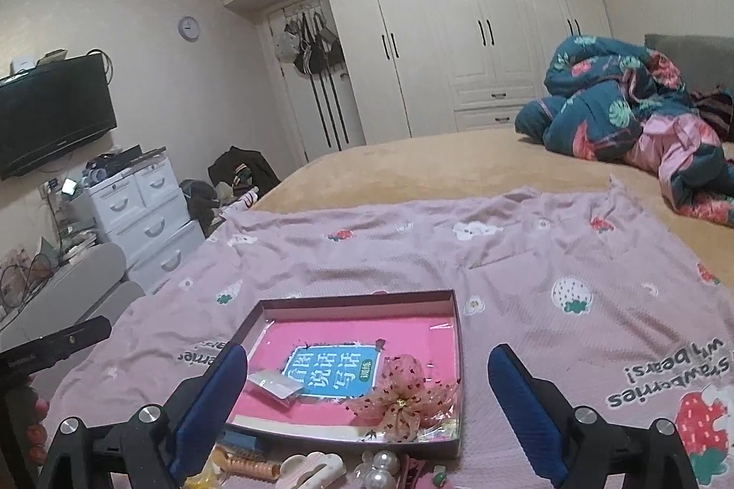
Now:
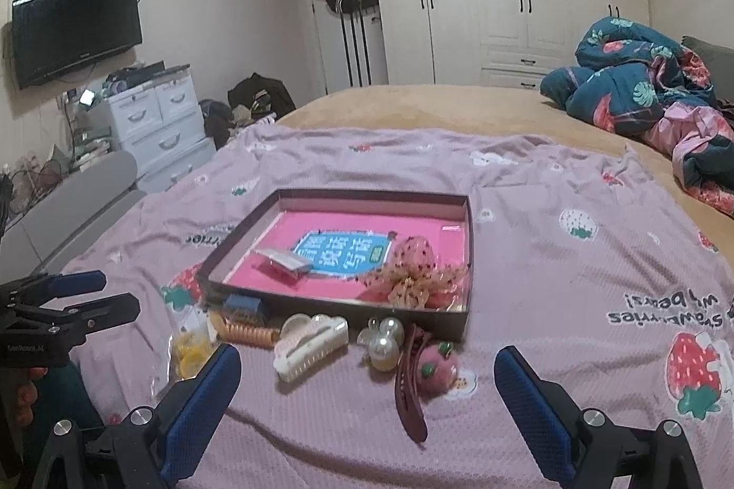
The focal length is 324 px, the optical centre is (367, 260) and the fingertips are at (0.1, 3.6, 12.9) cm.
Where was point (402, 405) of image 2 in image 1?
out of view
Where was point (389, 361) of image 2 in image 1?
out of view
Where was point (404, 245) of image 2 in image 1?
[391, 364]
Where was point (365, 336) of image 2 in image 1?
[360, 469]
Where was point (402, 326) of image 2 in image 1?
[396, 457]
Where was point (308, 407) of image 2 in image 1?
out of view
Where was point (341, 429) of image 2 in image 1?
out of view
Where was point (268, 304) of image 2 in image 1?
[264, 441]
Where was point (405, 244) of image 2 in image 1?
[392, 364]
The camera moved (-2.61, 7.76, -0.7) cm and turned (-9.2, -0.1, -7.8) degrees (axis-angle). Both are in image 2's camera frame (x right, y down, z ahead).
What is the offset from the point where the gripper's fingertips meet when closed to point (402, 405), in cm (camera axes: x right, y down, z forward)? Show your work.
Match in image 1: out of view, so can't triangulate
Depth by eye ≈ 23.4 cm
Right of the camera ≈ 2.8 cm
Down from the camera ≈ 11.3 cm
From the fingertips = (right, down, depth) − fingertips = (2.8, 11.3, 23.4) − (0.1, 3.6, 12.9) = (2.7, 7.7, 10.5) cm
Between the fingers? no
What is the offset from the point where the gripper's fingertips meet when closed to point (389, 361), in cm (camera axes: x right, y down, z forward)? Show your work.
Match in image 1: out of view, so can't triangulate
Depth by eye ≈ 26.1 cm
Right of the camera ≈ 1.9 cm
Down from the camera ≈ 8.4 cm
From the fingertips = (right, down, depth) − fingertips = (1.9, 8.4, 26.1) − (0.1, 3.6, 12.9) = (1.8, 4.8, 13.2) cm
Between the fingers? no
